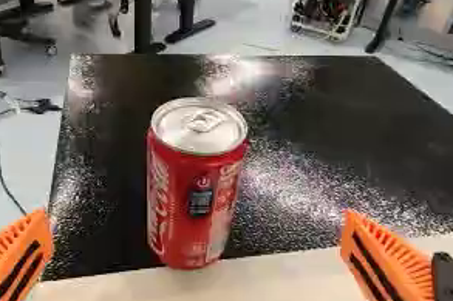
For my lab report, what is the width of the red can? A rough figure will do. Spell it out.
five centimetres
From where this photo was taken, how far away is the red can? A rough figure will do. Spell it out.
twenty centimetres
The red can — how long is it? A rough figure will do. Spell it out.
eleven centimetres
